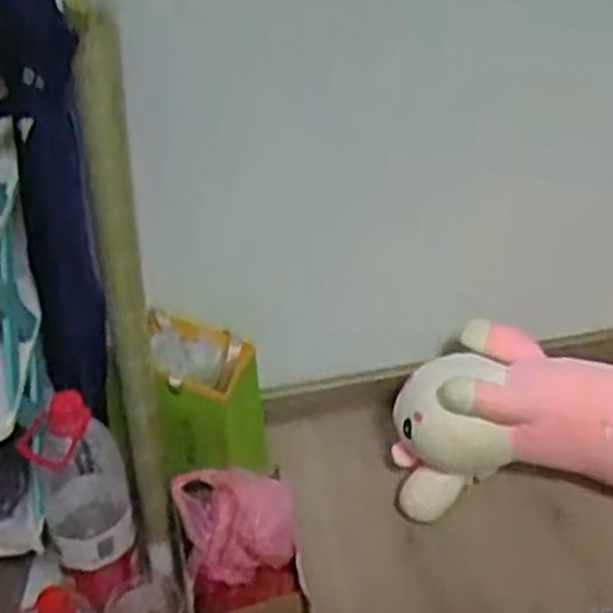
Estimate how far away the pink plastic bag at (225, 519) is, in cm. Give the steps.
Edge pixels: (174, 506), (294, 506)
True span ≈ 13.6 cm
Apparent span = 294 − 174 = 120 px
Focal length ≈ 910 px
Distance from the camera = focal length × true span / apparent span = 910 × 13.6 / 120 = 103.1 cm
